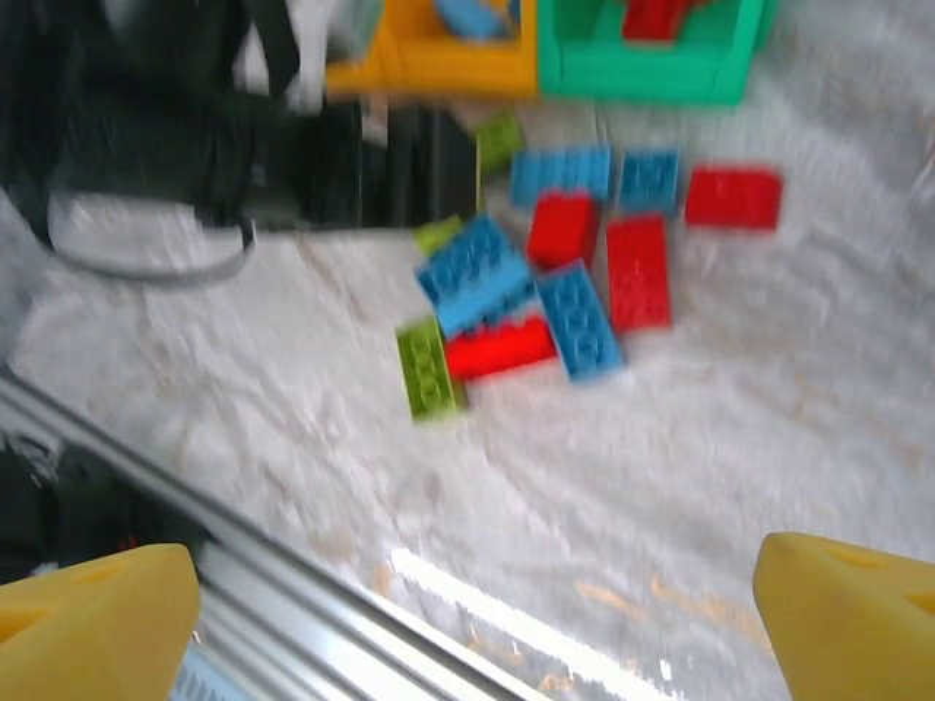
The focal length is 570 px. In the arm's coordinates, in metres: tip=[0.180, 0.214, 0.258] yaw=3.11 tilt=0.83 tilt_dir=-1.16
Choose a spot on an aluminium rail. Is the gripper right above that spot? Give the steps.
Aluminium rail: at (292, 614)
Going straight down, the gripper lands at: (665, 532)
Gap right in the picture ≈ -0.250 m
Gap up in the picture ≈ -0.053 m
Picture right, in the arm's axes = (cos(yaw), sin(yaw)) = (cos(3.11), sin(3.11)) = (-1.000, 0.032)
Picture up, in the arm's axes = (-sin(yaw), cos(yaw)) = (-0.032, -1.000)
Move = gap right * picture right + gap up * picture up = -0.250 * (-1.000, 0.032) + (-0.053) * (-0.032, -1.000) = (0.252, 0.045) m
New position = tip + move = (0.180, 0.214) + (0.252, 0.045) = (0.432, 0.259) m
Distance to move = sqrt(0.252^2 + 0.045^2) = 0.256 m
Lined up (within 0.02 m)? 0.256 >= 0.02, so no
